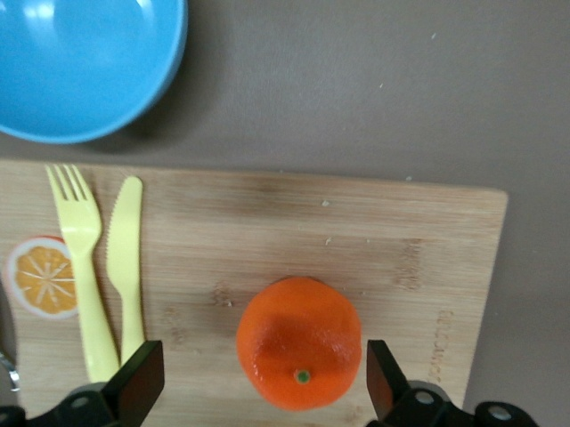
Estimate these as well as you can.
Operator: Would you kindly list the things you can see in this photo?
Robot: I can see a blue bowl, a wooden cutting board, a yellow fork, a yellow knife, a whole orange, an orange slice and the black gripper fingers.
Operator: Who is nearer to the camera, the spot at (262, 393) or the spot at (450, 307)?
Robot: Between the spot at (450, 307) and the spot at (262, 393), the nearer to the camera turns out to be the spot at (262, 393).
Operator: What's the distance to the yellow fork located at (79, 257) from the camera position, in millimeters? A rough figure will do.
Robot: The distance between the lens and the yellow fork located at (79, 257) is 219 mm.
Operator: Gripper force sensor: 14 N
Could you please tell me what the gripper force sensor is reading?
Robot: The gripper force sensor is reading 14 N.
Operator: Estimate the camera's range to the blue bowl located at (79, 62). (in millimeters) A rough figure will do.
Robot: The range from the camera to the blue bowl located at (79, 62) is 196 mm.
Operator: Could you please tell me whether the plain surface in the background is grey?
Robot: Yes, it is grey.
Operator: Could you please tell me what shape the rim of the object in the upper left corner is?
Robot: Round
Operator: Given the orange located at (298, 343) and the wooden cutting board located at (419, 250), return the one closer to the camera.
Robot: Between the orange located at (298, 343) and the wooden cutting board located at (419, 250), the one that comes first in depth is the orange.
